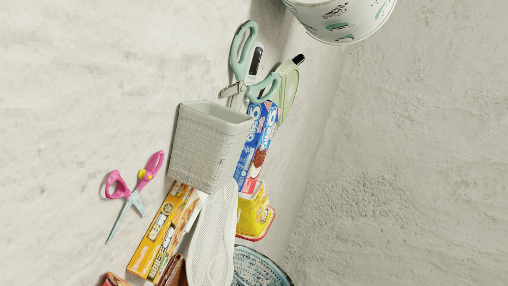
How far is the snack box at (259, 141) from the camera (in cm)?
79.4
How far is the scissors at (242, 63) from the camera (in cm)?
67.0
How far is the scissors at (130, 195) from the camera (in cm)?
45.1
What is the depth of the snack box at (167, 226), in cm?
56.9
